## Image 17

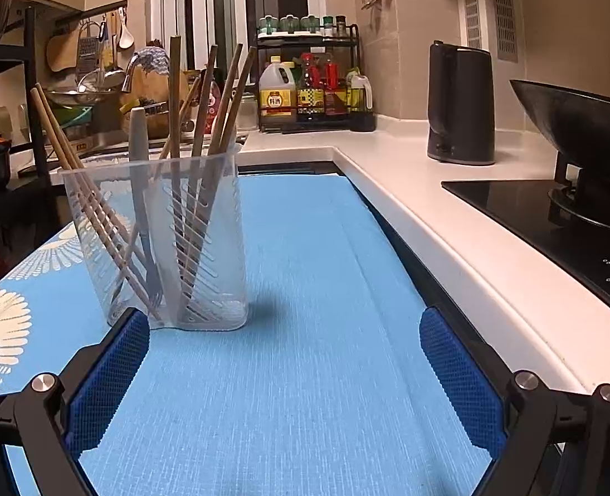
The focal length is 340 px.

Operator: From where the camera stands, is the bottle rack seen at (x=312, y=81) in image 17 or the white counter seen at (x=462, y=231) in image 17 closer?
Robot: the white counter
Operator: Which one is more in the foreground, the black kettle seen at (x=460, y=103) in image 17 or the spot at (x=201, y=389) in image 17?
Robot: the spot at (x=201, y=389) in image 17
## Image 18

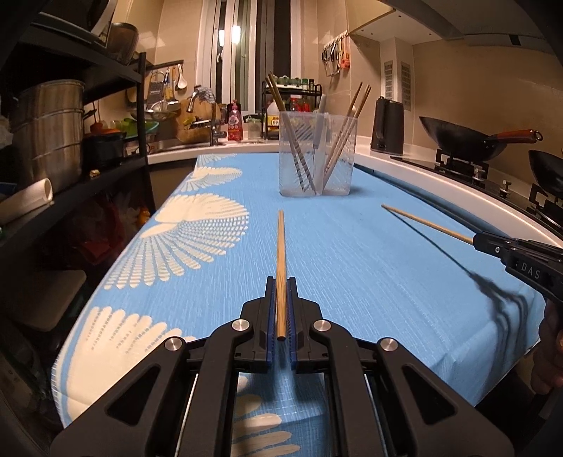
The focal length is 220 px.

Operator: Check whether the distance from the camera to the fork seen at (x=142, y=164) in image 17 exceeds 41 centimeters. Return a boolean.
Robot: false
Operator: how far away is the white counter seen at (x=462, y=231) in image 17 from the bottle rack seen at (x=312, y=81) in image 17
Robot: about 100.6 centimeters
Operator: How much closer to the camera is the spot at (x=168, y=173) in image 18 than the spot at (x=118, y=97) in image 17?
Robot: 29.1 centimeters
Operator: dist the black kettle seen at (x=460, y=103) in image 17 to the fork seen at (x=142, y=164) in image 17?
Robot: about 60.1 centimeters
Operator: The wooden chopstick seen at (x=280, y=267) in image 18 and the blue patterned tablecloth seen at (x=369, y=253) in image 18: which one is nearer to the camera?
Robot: the wooden chopstick
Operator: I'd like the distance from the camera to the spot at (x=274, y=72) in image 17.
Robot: about 111.7 centimeters
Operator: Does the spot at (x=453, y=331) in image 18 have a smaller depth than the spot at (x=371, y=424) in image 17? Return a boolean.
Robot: true
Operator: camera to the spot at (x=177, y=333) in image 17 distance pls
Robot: about 28.5 centimeters
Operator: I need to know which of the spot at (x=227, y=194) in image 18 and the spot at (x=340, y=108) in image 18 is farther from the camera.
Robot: the spot at (x=340, y=108) in image 18
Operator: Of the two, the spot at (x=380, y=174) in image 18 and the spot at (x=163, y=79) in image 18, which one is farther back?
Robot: the spot at (x=163, y=79) in image 18
